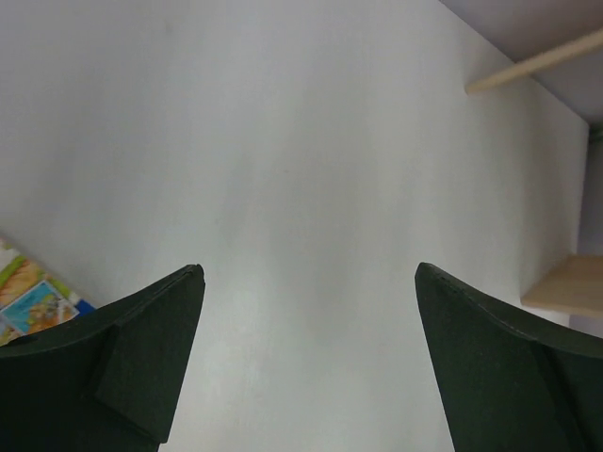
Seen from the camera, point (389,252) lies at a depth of 0.505 metres.
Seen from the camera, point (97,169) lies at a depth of 0.336 metres.
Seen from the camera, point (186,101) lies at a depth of 0.376 metres.
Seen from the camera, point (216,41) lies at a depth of 0.393 metres.
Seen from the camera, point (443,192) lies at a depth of 0.562 metres.
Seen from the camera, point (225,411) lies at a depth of 0.388 metres.
